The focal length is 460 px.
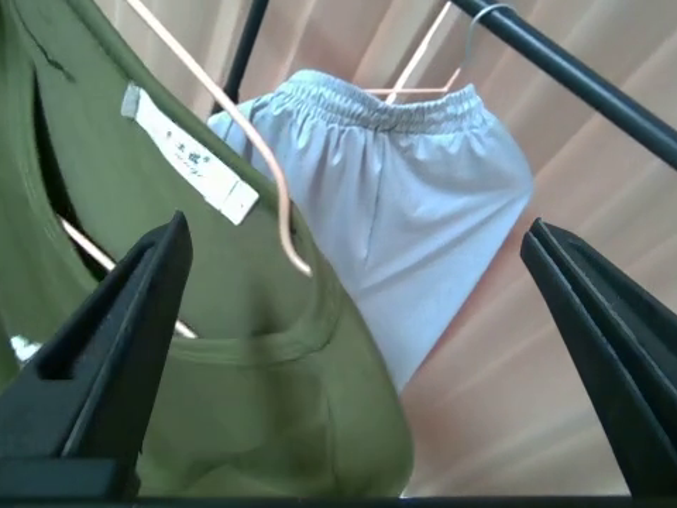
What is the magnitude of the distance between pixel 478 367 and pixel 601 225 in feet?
1.216

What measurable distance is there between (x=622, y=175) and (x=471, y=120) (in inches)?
12.46

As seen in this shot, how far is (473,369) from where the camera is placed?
91.2cm

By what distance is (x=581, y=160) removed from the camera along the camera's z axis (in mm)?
646

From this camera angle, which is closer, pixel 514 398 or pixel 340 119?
pixel 340 119

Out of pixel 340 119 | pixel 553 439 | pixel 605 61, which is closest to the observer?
pixel 340 119

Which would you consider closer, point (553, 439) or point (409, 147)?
point (409, 147)

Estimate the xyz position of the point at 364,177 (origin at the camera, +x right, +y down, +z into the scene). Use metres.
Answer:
(0.028, -0.080, 0.476)

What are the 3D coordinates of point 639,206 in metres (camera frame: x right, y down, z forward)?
(0.418, -0.066, 0.634)

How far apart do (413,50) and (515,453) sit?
32.06 inches

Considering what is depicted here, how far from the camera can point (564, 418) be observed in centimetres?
84.9

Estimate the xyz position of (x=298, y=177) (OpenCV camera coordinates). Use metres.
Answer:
(-0.038, -0.074, 0.441)

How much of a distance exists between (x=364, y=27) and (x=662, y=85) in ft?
1.365

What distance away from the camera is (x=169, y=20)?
3.033ft

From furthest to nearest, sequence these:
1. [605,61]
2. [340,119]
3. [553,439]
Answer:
[553,439] > [605,61] > [340,119]

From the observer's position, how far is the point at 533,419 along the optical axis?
889mm

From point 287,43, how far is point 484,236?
0.495 meters

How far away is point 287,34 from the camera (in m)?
0.784

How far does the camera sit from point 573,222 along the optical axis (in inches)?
27.04

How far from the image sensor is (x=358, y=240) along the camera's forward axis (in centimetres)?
55.7

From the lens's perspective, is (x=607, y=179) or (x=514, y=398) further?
(x=514, y=398)

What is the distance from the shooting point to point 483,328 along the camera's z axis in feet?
2.806

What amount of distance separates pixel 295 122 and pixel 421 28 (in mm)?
381
